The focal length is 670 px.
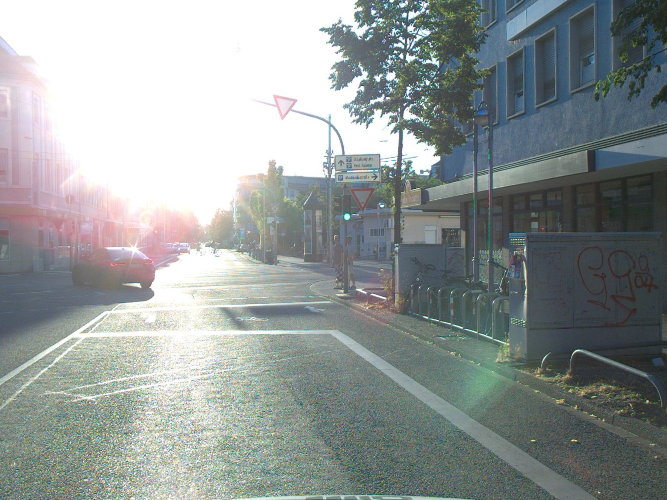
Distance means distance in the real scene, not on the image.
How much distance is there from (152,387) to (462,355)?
4.60 m

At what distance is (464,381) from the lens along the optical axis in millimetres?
7919

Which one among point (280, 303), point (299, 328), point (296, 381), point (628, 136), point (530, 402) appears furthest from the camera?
point (280, 303)

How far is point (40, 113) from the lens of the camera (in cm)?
4267

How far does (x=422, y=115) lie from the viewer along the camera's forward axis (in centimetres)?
1624

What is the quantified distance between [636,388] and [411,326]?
616cm

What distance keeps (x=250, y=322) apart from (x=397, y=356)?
15.9 ft

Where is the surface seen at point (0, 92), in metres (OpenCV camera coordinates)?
(-19.73, -8.87, 39.48)

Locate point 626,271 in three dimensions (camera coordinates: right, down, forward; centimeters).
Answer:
(394, 27, 912)

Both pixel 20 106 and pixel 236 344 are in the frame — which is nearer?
pixel 236 344

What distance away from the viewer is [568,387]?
23.8ft

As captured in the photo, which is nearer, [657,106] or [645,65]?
[645,65]

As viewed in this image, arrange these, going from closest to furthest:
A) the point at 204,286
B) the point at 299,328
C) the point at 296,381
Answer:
1. the point at 296,381
2. the point at 299,328
3. the point at 204,286

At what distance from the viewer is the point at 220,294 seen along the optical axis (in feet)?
71.3

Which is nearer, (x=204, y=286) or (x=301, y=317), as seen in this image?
(x=301, y=317)

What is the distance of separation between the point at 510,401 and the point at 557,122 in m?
12.4

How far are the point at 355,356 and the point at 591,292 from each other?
10.8ft

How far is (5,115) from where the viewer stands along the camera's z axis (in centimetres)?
3967

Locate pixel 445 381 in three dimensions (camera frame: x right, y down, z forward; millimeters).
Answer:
(1313, 1473, 7974)

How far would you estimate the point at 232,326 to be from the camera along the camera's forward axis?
13.0m

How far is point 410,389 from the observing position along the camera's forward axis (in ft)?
24.3

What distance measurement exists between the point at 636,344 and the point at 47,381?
715 centimetres

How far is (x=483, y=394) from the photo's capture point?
7.22 metres
